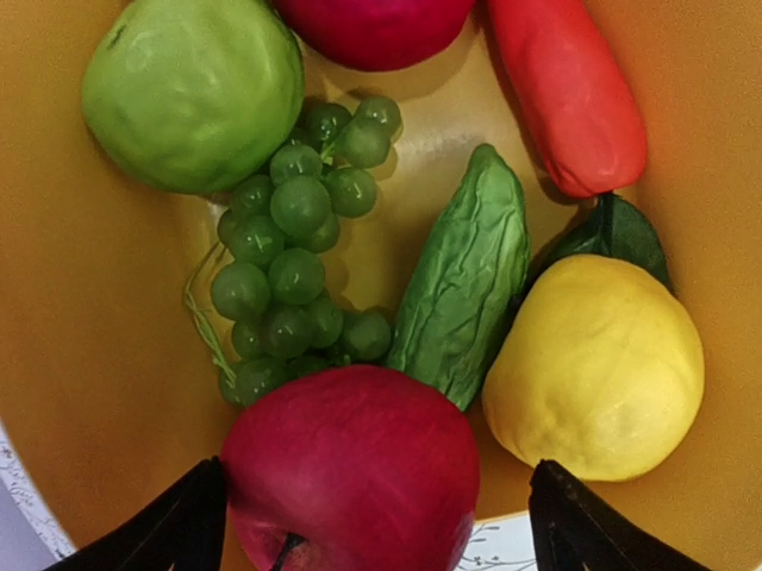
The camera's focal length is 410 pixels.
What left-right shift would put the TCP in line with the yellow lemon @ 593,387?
56 mm to the right
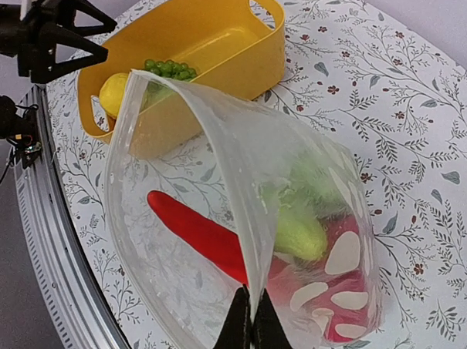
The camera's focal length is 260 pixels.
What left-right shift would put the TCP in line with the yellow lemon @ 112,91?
199 mm to the left
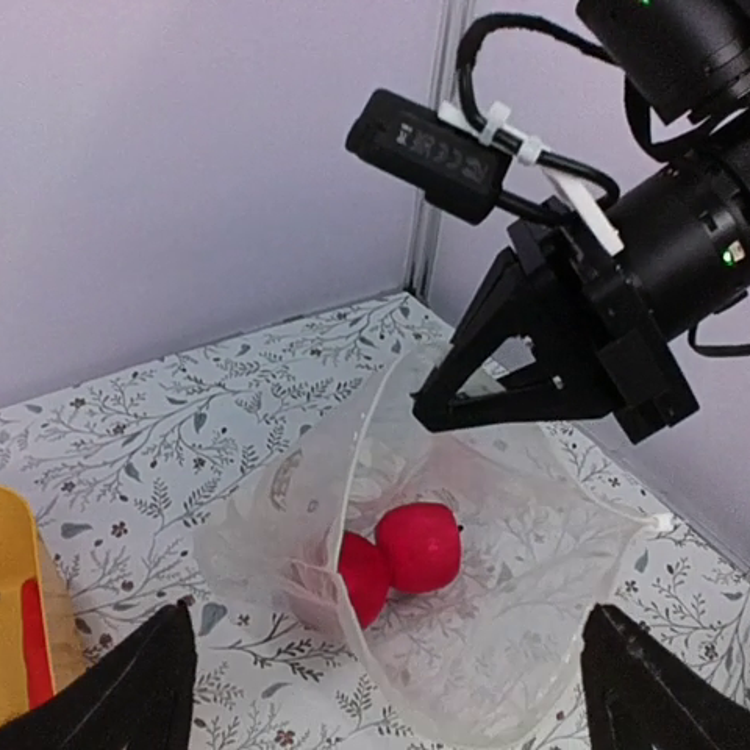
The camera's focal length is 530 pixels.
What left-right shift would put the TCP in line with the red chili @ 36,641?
258 mm to the left
